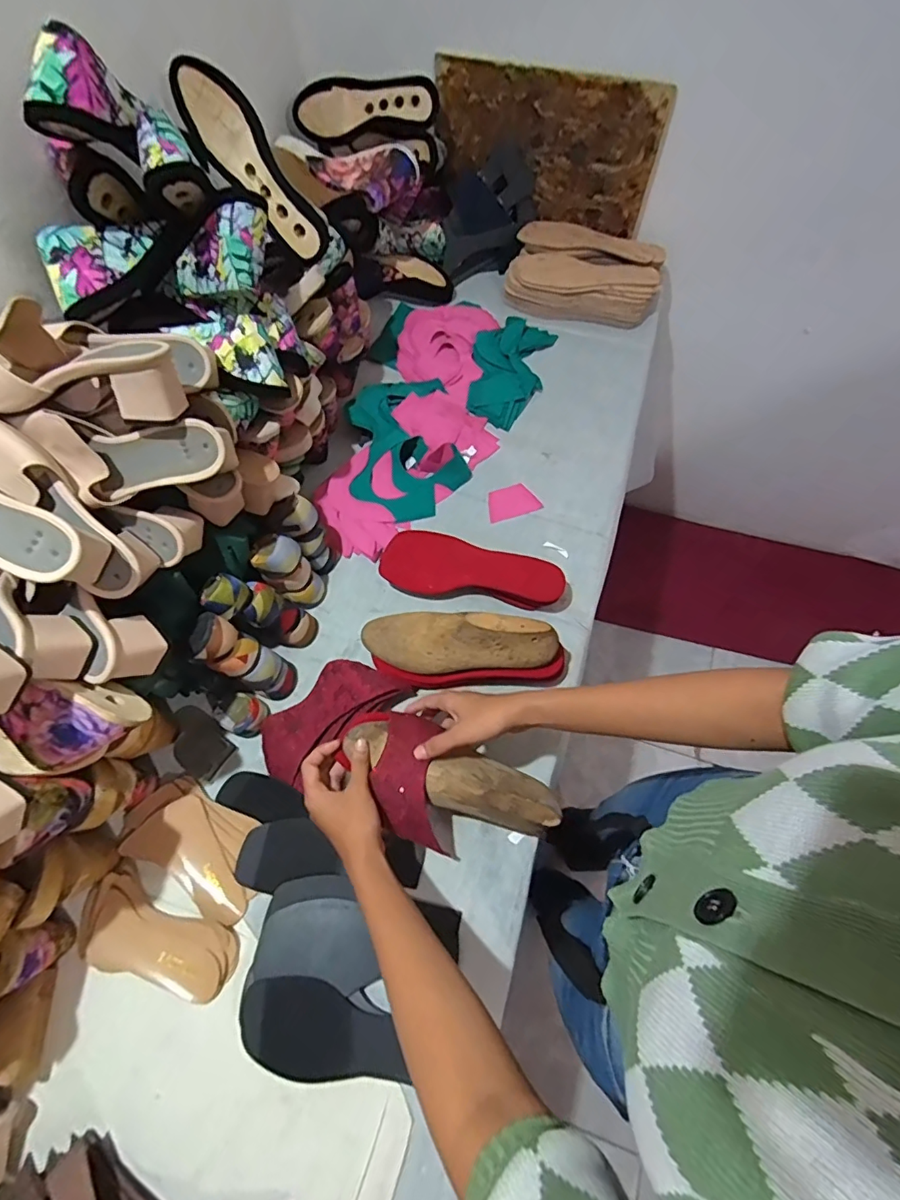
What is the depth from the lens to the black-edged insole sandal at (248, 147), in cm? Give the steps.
Edges: (177, 55), (316, 263)
True size parallel to the image plane ≈ 31.0 cm
Size in pixels = √((316 - 177)² + (263 - 55)²) = 250 px
Focal length ≈ 520 px
Distance = focal length × true size / size in pixels = 520 × 31.0 / 250 = 64.5 cm
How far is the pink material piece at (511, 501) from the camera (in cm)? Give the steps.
Edges: (489, 519), (542, 503)
True size parallel to the image plane ≈ 8.5 cm
Size in pixels = √((542 - 489)² + (519 - 503)²) = 55 px
Distance = focal length × true size / size in pixels = 520 × 8.5 / 55 = 80.4 cm
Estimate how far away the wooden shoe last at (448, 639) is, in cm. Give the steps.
Edges: (363, 643), (562, 644)
True size parallel to the image plane ≈ 23.9 cm
Size in pixels = √((562 - 363)² + (644 - 643)²) = 199 px
Distance = focal length × true size / size in pixels = 520 × 23.9 / 199 = 62.5 cm
